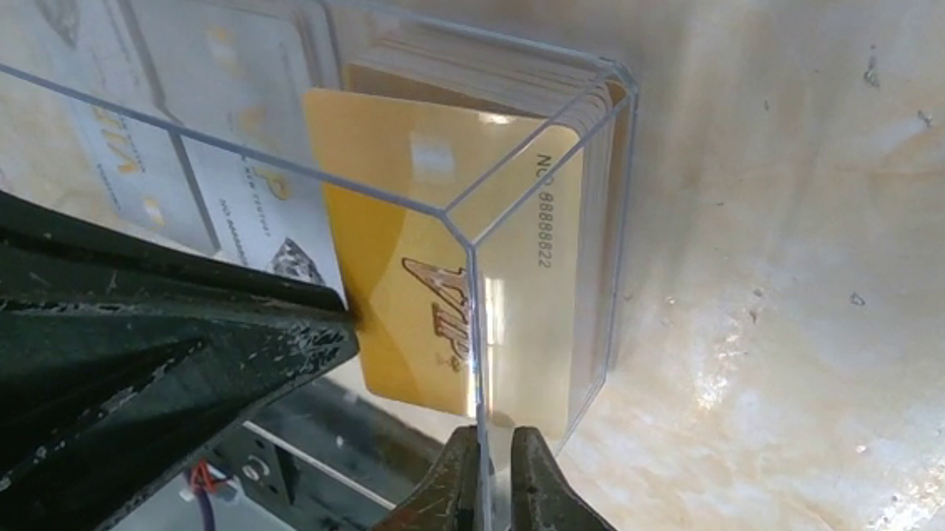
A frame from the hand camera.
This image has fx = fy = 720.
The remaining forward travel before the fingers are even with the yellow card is 4 cm.
